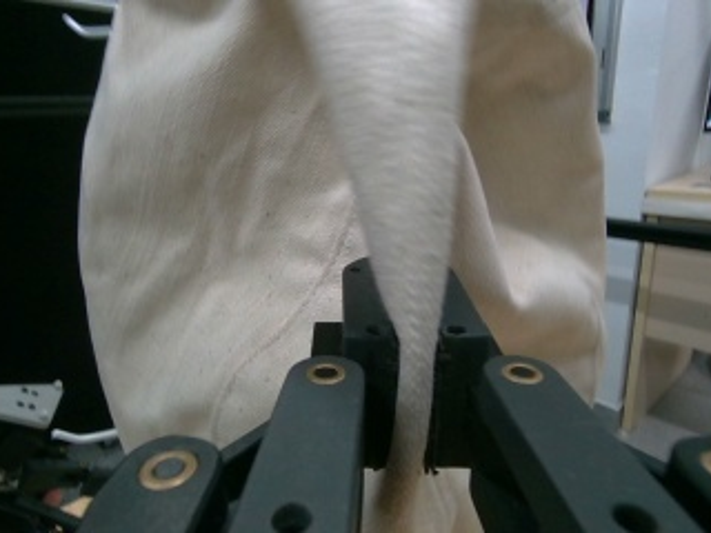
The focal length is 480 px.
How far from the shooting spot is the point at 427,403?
8.3 cm

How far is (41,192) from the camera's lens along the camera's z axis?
1.008 m

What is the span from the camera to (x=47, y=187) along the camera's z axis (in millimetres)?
1015

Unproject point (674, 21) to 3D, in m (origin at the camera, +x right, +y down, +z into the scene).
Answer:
(0.775, -0.597, 1.171)

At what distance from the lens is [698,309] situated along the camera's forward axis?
4.067 feet

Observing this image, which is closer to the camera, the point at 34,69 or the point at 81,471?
the point at 81,471

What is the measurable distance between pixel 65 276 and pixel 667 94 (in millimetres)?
1532

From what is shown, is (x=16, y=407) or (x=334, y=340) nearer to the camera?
(x=334, y=340)

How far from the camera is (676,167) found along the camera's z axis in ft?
4.514

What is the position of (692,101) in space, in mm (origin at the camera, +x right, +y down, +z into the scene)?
(942, -464, 1348)

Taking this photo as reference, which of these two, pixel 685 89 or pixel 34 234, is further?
pixel 685 89

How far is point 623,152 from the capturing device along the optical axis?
126.3 cm

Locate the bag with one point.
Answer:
[412,223]

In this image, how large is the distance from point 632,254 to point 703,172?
0.420 metres

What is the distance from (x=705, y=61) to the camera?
1.354 meters

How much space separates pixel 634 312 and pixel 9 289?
153.3 centimetres

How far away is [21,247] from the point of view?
1005 millimetres
